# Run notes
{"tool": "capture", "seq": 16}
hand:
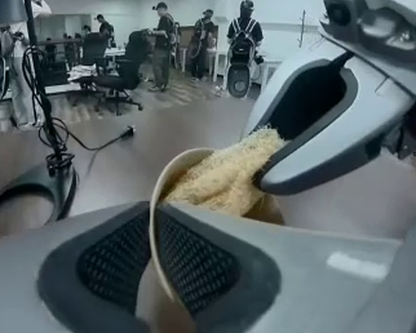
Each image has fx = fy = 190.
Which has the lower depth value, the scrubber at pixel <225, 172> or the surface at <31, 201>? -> the scrubber at pixel <225, 172>
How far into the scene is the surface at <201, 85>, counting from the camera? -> roughly 3.87 metres
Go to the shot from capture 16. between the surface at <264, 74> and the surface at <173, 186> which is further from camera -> the surface at <264, 74>
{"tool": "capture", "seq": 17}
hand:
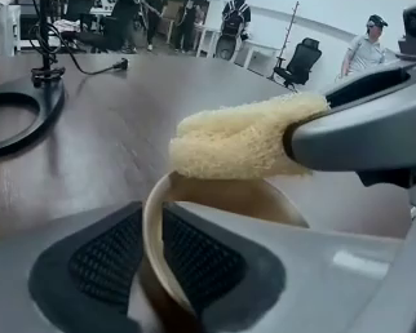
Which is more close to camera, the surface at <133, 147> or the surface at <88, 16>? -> the surface at <133, 147>
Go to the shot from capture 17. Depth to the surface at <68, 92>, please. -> roughly 0.25 metres
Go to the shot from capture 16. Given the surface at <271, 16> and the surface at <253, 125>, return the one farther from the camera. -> the surface at <271, 16>
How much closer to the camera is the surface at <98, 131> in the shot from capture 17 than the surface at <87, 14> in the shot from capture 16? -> 2.34 metres
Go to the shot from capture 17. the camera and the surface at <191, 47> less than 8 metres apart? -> yes
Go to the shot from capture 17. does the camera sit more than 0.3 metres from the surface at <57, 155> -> no
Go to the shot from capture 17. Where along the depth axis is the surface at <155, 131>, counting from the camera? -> roughly 0.26 metres
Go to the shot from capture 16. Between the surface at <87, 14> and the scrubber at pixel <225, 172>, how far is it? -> roughly 4.49 metres
